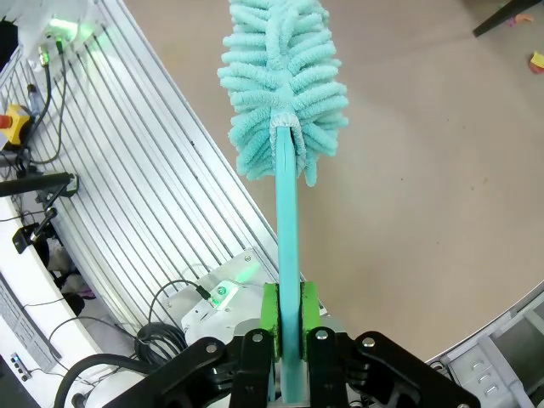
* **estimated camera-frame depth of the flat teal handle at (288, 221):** 131 mm
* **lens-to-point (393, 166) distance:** 369 mm
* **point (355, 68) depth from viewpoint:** 351 mm
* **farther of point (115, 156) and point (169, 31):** point (115, 156)
